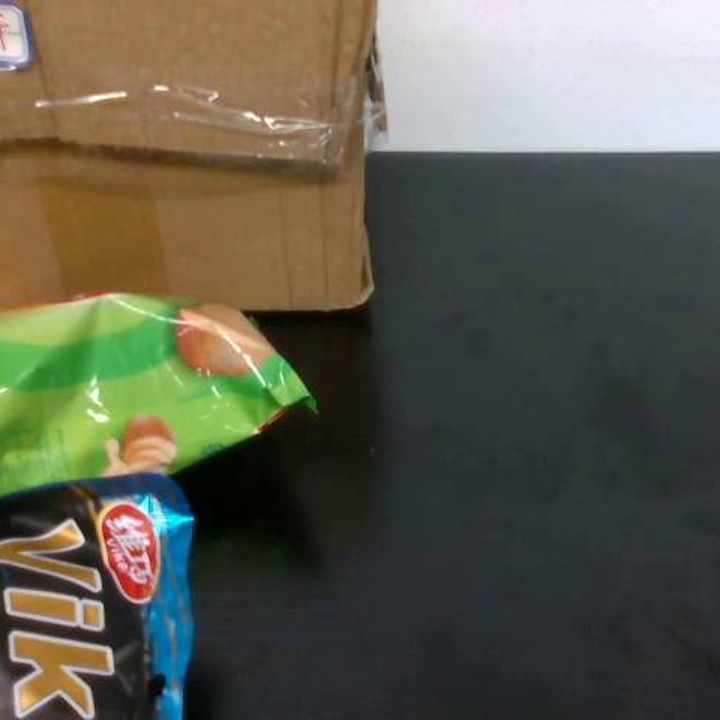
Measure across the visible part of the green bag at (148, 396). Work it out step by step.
Actual size ~ 6.6 cm
Endpoints: (135, 295), (158, 471)
Size in the image = sqrt((158 - 135)**2 + (471 - 295)**2) = 177 px
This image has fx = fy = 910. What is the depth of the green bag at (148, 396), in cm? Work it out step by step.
Distance = focal length * actual size / size in the image = 910 * 6.6 / 177 = 33.9 cm
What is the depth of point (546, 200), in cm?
56.6
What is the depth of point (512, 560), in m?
0.35
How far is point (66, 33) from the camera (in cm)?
36.7
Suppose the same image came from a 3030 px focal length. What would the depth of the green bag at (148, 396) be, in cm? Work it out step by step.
Distance = focal length * actual size / size in the image = 3030 * 6.6 / 177 = 113.0 cm
